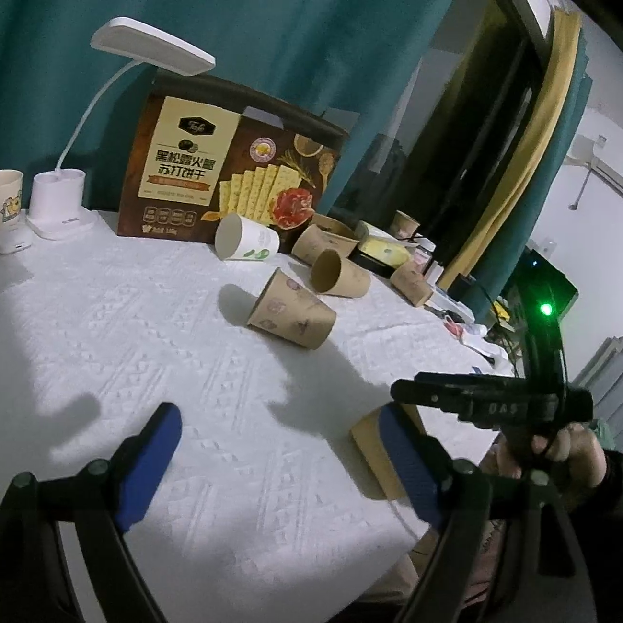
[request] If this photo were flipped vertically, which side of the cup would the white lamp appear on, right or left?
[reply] Left
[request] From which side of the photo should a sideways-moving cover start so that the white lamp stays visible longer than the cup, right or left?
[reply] Right
